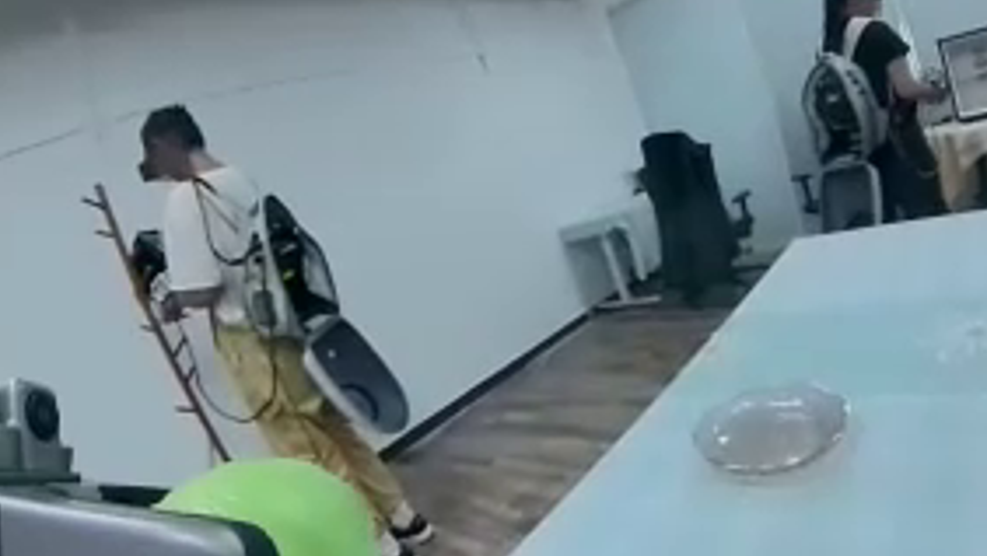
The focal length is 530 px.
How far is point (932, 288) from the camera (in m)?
0.713
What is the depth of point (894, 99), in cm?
191.1
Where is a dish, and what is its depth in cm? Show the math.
Location: (771, 431)
Endpoints: (694, 430), (845, 430)
Apparent span = 845 − 694 = 151 px
Real span ≈ 15.8 cm
Depth = focal length × real span ÷ apparent span = 530 × 15.8 ÷ 151 = 55.5 cm
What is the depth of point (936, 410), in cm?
45.9
